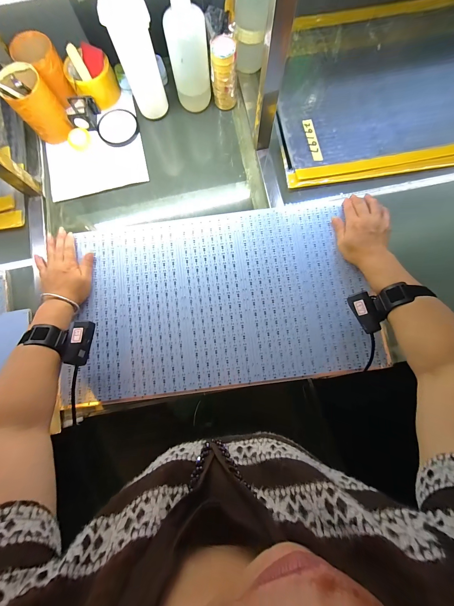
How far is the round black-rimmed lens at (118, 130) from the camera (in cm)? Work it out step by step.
Endpoints: (96, 128), (139, 128)
True size ≈ 9.8 cm
Size in the image = 139 - 96 = 43 px
Focal length ≈ 230 px
Distance from the camera = focal length × true size / size in the image = 230 × 9.8 / 43 = 52.4 cm
